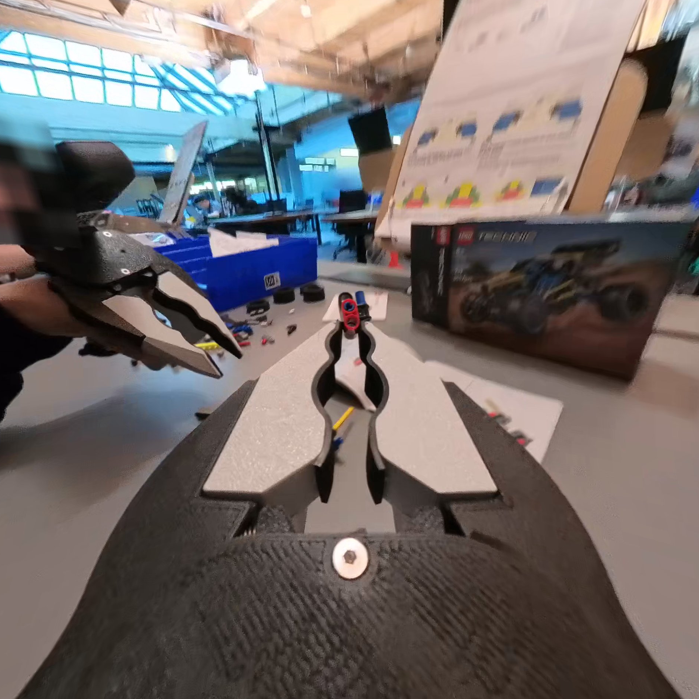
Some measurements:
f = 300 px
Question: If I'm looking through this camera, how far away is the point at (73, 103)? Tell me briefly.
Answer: Maybe 4.55 metres.

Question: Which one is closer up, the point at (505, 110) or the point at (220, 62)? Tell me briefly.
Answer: The point at (505, 110) is closer to the camera.

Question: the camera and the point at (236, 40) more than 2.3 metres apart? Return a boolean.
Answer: true

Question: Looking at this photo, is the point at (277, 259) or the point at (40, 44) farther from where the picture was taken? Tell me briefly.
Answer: The point at (40, 44) sits farther back.

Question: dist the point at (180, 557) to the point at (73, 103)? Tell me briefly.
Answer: My estimate is 7.19 metres.

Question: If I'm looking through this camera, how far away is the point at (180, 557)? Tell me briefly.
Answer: The point at (180, 557) sits about 0.05 metres away.

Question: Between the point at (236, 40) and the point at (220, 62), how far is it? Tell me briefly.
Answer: roughly 0.41 metres

